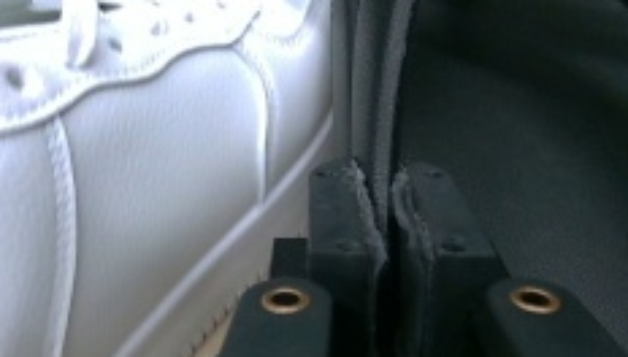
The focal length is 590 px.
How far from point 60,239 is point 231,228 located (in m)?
0.058

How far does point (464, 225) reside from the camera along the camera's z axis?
0.079 m

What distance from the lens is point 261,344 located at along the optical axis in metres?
0.063

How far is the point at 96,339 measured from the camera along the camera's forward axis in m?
0.134

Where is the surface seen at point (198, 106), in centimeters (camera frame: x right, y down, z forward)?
(-3.0, -1.9, 15.7)

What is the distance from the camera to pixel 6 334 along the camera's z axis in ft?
0.370

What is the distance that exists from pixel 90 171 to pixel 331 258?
0.072 meters

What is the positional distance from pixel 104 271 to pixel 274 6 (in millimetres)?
108

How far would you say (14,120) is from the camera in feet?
0.369

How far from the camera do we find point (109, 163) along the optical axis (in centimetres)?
13.1

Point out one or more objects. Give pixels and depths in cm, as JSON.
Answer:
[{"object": "white sneaker", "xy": [128, 114], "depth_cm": 13.7}]

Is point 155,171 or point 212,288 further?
point 212,288

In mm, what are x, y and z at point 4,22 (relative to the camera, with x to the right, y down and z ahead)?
(-81, -41, 152)

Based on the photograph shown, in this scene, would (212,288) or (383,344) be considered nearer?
(383,344)

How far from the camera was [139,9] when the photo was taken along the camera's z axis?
0.522ft

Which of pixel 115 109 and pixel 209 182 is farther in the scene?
pixel 209 182

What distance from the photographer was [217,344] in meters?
0.185

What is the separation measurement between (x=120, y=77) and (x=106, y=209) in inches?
1.24
